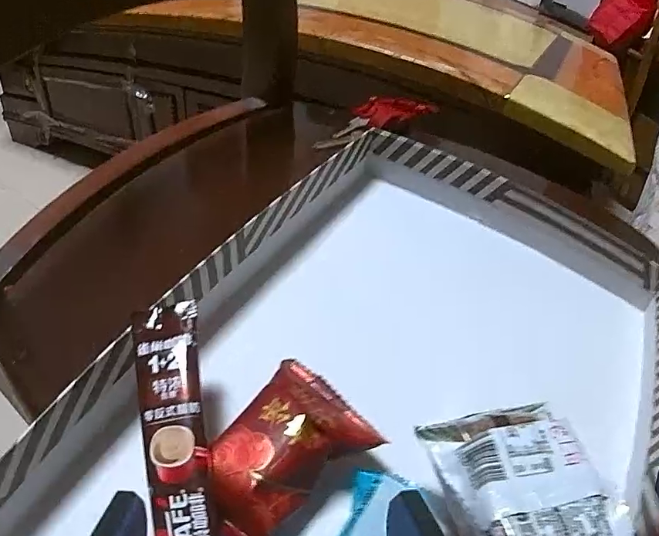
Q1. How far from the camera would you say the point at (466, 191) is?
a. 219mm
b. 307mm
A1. b

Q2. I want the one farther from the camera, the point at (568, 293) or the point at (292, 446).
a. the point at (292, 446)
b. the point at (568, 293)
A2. b

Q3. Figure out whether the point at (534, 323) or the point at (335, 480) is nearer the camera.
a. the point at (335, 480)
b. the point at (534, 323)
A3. a

